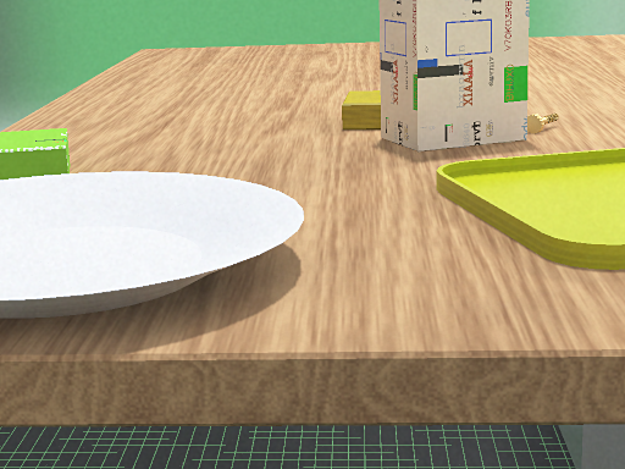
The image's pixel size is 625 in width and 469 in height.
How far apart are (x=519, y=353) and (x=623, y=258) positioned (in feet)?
0.386

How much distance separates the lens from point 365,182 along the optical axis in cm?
71.4

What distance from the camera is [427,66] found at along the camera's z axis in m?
0.790

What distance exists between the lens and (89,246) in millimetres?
573

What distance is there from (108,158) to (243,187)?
23.5cm

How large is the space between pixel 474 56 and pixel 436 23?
38 millimetres

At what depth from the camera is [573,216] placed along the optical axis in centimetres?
60.6

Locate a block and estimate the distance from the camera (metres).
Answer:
(361, 110), 0.890 metres

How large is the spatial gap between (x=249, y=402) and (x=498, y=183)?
0.298 meters

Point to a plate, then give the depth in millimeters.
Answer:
(50, 242), 582 millimeters

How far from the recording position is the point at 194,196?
0.620 meters

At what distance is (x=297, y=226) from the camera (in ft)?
1.715

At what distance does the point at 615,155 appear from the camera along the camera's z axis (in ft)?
2.402

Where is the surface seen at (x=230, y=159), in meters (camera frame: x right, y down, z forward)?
(-0.058, -0.052, 0.799)

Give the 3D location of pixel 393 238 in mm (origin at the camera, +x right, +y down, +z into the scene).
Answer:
(41, 2, 585)

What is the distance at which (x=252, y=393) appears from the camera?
43.7 cm
